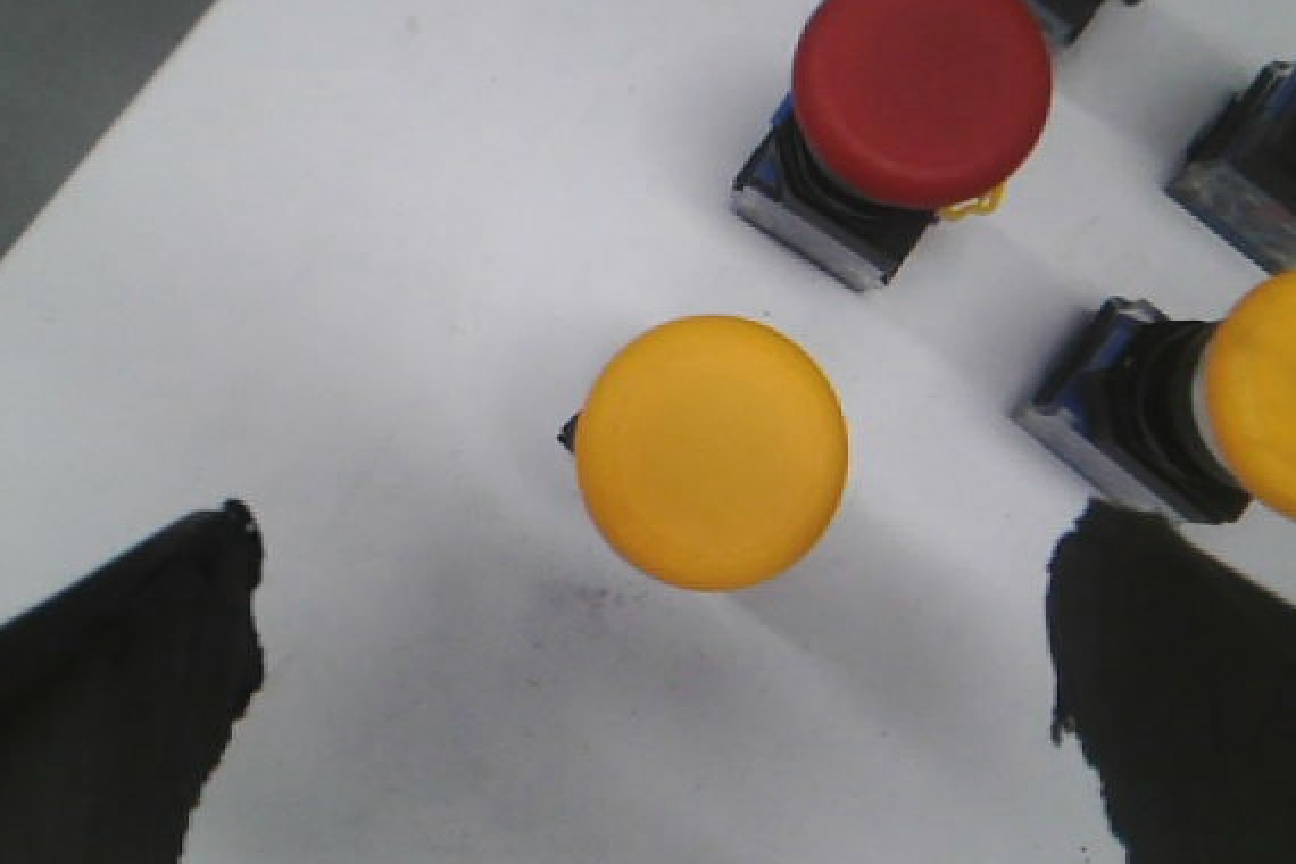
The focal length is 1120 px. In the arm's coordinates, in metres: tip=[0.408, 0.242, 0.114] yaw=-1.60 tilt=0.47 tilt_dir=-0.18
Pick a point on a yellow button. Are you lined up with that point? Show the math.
Yellow button: at (715, 451)
Going straight down, the gripper lands at: (604, 552)
Offset right in the picture ≈ 0.010 m
Offset up in the picture ≈ 0.020 m
Picture right, in the arm's axes = (cos(yaw), sin(yaw)) = (cos(-1.60), sin(-1.60)) = (-0.029, -1.000)
Picture up, in the arm's axes = (-sin(yaw), cos(yaw)) = (1.000, -0.029)
Move = offset right × picture right + offset up × picture up = 0.010 × (-0.029, -1.000) + 0.020 × (1.000, -0.029) = (0.020, -0.011) m
Goal = tip + move = (0.408, 0.242) + (0.020, -0.011) = (0.428, 0.231) m
Distance to move = √(0.020² + (-0.011)²) = 0.023 m
Lined up (within 0.02 m)? 0.023 ≥ 0.02, so no
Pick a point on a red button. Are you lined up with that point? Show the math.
Red button: at (921, 80)
Going straight down, the gripper lands at: (604, 552)
Offset right in the picture ≈ 0.039 m
Offset up in the picture ≈ 0.075 m
Picture right, in the arm's axes = (cos(yaw), sin(yaw)) = (cos(-1.60), sin(-1.60)) = (-0.029, -1.000)
Picture up, in the arm's axes = (-sin(yaw), cos(yaw)) = (1.000, -0.029)
Move = offset right × picture right + offset up × picture up = 0.039 × (-0.029, -1.000) + 0.075 × (1.000, -0.029) = (0.074, -0.041) m
Goal = tip + move = (0.408, 0.242) + (0.074, -0.041) = (0.482, 0.201) m
Distance to move = √(0.074² + (-0.041)²) = 0.085 m
Lined up (within 0.02 m)? 0.085 ≥ 0.02, so no
